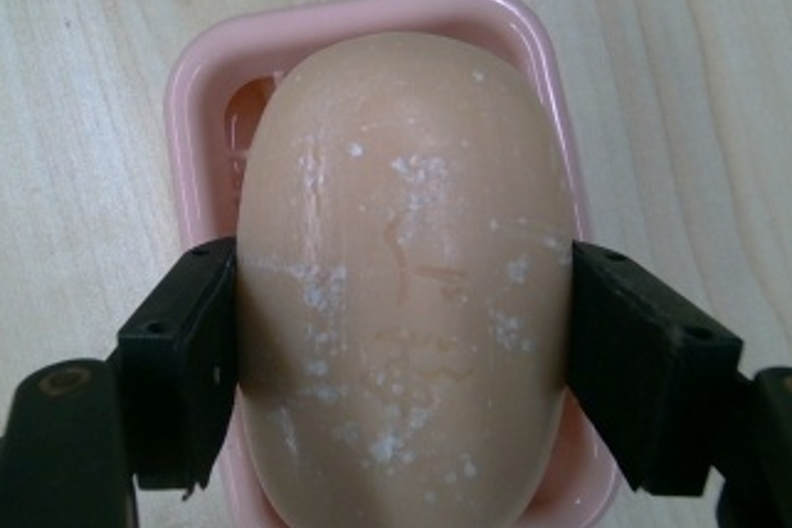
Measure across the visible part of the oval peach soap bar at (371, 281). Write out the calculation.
Physical size ~ 4.8 cm
Opposite edges: (238, 281), (568, 281)
Size in the image = 568 - 238 = 330 px
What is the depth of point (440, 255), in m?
0.069
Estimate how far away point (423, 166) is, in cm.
7.0
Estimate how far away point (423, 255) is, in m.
0.069
